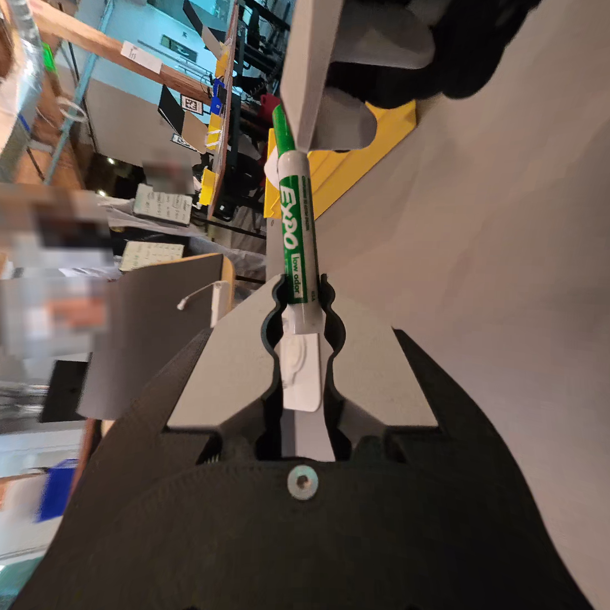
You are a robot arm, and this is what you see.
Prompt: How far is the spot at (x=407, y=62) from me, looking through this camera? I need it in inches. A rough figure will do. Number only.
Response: 4

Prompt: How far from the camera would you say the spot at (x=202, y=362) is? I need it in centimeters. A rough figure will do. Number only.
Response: 8

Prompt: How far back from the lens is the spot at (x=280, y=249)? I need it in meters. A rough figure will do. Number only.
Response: 0.69

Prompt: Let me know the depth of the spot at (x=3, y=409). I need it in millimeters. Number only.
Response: 2839

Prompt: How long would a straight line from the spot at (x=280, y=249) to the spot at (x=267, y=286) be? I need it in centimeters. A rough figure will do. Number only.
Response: 59

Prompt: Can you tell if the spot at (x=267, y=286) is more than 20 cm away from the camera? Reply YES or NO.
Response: NO

